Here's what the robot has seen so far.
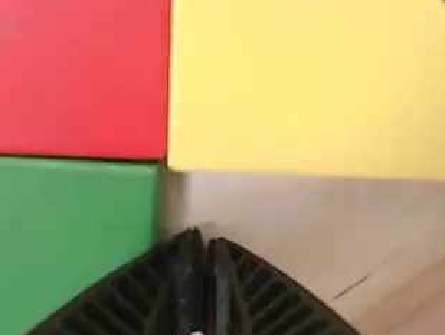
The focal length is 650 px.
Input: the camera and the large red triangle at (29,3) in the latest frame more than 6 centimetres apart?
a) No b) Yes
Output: b) Yes
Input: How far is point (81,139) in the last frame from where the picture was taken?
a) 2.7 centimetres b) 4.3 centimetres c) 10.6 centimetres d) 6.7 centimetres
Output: c) 10.6 centimetres
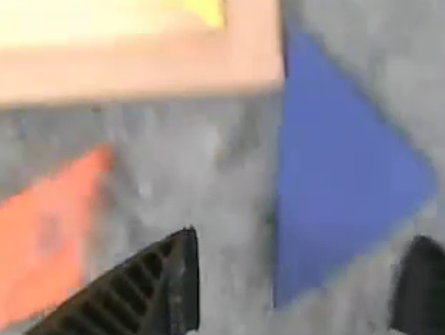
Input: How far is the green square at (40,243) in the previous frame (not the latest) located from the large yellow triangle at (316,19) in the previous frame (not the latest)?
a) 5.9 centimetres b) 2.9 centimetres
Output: a) 5.9 centimetres
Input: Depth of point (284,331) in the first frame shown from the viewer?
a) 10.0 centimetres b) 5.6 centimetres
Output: a) 10.0 centimetres
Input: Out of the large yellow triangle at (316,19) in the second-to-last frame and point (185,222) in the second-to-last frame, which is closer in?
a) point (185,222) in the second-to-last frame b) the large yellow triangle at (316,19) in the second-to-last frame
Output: b) the large yellow triangle at (316,19) in the second-to-last frame
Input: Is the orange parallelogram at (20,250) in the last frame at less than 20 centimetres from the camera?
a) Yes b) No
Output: a) Yes
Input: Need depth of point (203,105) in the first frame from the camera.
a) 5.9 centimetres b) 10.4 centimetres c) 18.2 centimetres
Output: b) 10.4 centimetres
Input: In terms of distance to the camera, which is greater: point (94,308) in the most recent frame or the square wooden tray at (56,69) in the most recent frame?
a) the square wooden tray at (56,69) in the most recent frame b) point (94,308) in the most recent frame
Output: a) the square wooden tray at (56,69) in the most recent frame
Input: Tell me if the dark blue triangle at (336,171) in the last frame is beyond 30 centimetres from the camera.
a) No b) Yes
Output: a) No
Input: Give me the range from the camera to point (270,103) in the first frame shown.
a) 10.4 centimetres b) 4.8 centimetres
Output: a) 10.4 centimetres
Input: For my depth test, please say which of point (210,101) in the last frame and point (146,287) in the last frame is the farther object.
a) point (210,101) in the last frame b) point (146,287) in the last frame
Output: a) point (210,101) in the last frame
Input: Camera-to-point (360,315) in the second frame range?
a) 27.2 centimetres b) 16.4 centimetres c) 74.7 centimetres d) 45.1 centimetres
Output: b) 16.4 centimetres
